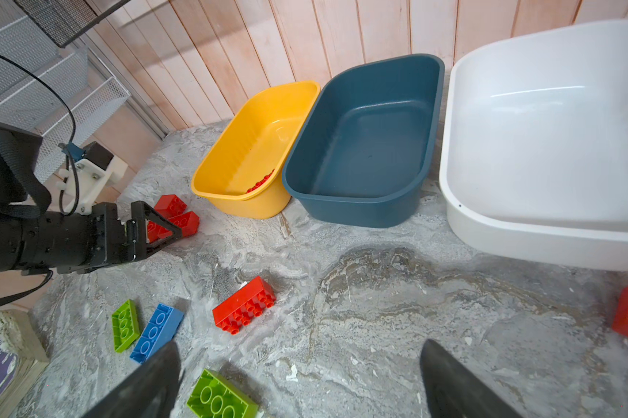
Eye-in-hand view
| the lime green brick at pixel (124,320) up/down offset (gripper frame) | down by 0.203 meters |
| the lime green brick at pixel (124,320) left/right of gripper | left |
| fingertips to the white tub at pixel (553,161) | right by 0.261 meters; up by 0.021 meters; forward by 0.191 meters |
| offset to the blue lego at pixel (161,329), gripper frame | left by 0.185 meters; down by 0.179 meters; forward by 0.160 meters |
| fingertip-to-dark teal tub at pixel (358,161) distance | 0.306 meters |
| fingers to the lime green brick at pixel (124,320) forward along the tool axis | 0.196 meters |
